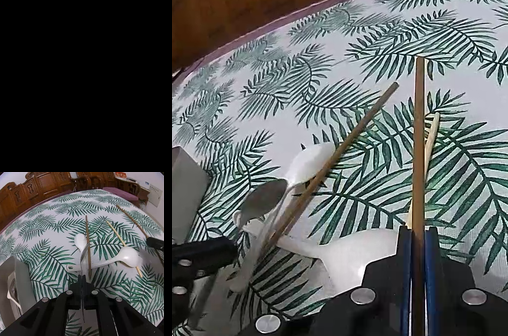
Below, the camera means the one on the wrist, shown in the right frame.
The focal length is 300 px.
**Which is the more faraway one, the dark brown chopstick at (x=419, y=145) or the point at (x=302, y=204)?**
the point at (x=302, y=204)

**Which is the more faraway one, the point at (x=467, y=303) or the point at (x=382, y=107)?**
the point at (x=382, y=107)

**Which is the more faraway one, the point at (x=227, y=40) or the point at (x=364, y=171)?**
the point at (x=227, y=40)

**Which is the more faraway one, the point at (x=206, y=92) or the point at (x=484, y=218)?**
the point at (x=206, y=92)

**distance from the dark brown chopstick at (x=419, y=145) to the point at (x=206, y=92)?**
~61.9 centimeters

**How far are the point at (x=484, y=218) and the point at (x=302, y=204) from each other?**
~14.4 centimeters

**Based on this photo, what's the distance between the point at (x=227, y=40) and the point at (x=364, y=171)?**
~165.3 centimeters

